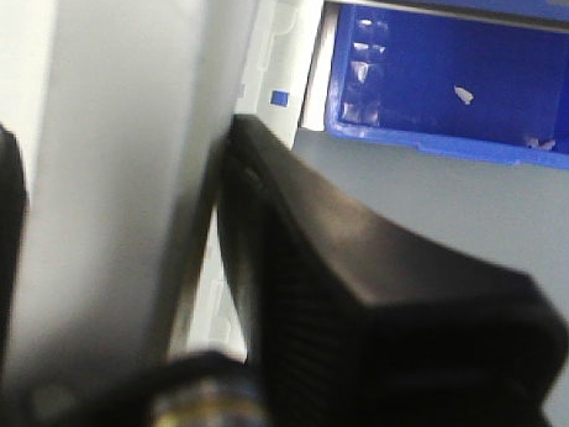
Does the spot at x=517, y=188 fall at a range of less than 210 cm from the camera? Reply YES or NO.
YES

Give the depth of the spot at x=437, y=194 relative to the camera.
95.7 cm, roughly.

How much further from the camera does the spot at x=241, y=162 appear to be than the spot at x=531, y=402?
Around 4.2 cm, I think.

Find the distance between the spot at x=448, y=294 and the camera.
Depth: 6.2 cm.

